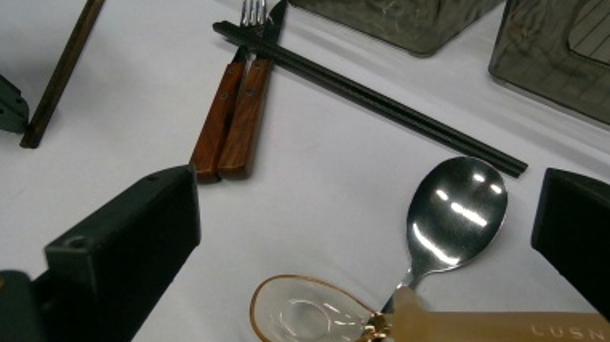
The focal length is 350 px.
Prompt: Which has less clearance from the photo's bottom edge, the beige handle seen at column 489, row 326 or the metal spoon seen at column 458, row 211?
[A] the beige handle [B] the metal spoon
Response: A

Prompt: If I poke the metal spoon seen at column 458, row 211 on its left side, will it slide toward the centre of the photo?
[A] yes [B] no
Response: B

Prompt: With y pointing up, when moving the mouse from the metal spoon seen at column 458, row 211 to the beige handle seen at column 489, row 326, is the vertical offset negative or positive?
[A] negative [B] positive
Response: A

